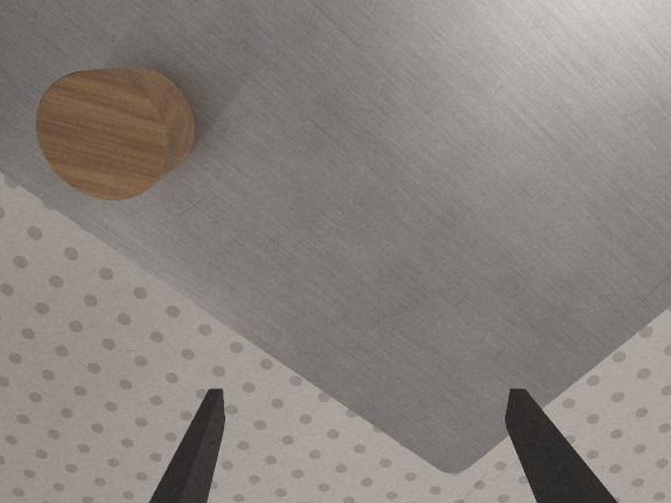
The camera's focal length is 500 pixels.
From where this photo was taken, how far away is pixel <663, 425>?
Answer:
about 232 millimeters
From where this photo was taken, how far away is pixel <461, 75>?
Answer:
about 172 millimeters
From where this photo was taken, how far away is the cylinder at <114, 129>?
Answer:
about 153 millimeters
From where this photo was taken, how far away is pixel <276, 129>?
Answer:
about 181 millimeters
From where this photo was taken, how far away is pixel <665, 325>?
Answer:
about 211 millimeters
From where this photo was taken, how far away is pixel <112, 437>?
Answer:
about 244 millimeters
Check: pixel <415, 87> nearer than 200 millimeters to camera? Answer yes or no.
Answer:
yes
